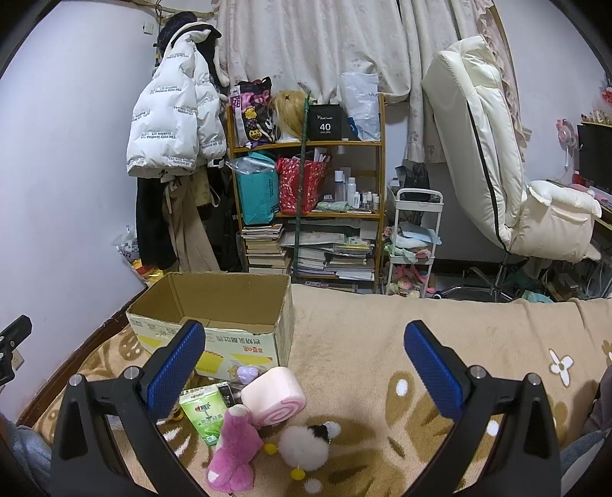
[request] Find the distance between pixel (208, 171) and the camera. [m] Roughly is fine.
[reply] 1.08
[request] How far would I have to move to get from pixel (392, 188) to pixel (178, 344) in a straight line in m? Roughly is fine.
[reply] 1.11
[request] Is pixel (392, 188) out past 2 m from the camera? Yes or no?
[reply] no
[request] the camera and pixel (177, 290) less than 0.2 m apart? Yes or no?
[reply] no
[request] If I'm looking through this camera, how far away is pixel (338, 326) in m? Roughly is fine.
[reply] 0.43
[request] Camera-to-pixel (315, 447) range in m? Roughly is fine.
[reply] 0.19
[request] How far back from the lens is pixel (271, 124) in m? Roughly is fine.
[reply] 1.00
